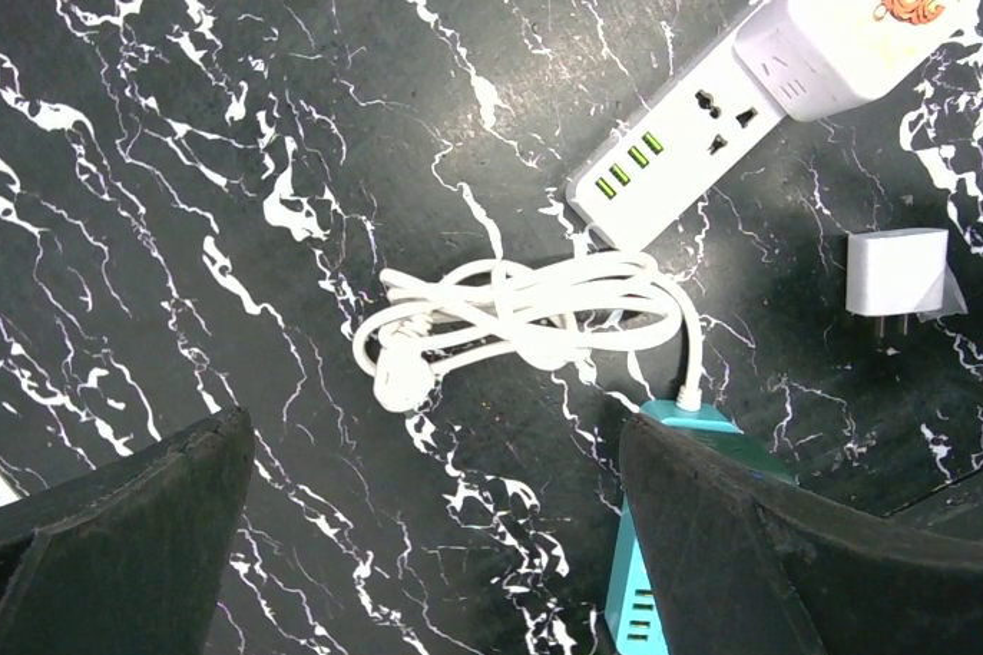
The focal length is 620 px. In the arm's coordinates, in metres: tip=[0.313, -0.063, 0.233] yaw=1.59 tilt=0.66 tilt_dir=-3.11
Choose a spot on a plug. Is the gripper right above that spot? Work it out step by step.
Plug: pixel (896, 258)
Where the gripper would land: (442, 312)
Offset right in the image ≈ 0.237 m
Offset up in the image ≈ 0.027 m
Image right, in the arm's axes = (cos(yaw), sin(yaw)) = (cos(1.59), sin(1.59)) = (-0.019, 1.000)
Image up, in the arm's axes = (-sin(yaw), cos(yaw)) = (-1.000, -0.019)
Move = offset right × image right + offset up × image up = 0.237 × (-0.019, 1.000) + 0.027 × (-1.000, -0.019) = (-0.032, 0.236) m
New position = tip + move = (0.313, -0.063) + (-0.032, 0.236) = (0.281, 0.173) m
Distance to move = √((-0.032)² + 0.236²) = 0.238 m
Lined up (within 0.02 m)? 0.238 ≥ 0.02, so no
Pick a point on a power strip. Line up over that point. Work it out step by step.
Power strip: pixel (651, 171)
Where the gripper would land: (442, 312)
Offset right in the image ≈ 0.104 m
Offset up in the image ≈ 0.070 m
Image right, in the arm's axes = (cos(yaw), sin(yaw)) = (cos(1.59), sin(1.59)) = (-0.019, 1.000)
Image up, in the arm's axes = (-sin(yaw), cos(yaw)) = (-1.000, -0.019)
Move = offset right × image right + offset up × image up = 0.104 × (-0.019, 1.000) + 0.070 × (-1.000, -0.019) = (-0.072, 0.103) m
New position = tip + move = (0.313, -0.063) + (-0.072, 0.103) = (0.241, 0.040) m
Distance to move = √((-0.072)² + 0.103²) = 0.126 m
Lined up before the move (within 0.02 m)? 0.126 ≥ 0.02, so no
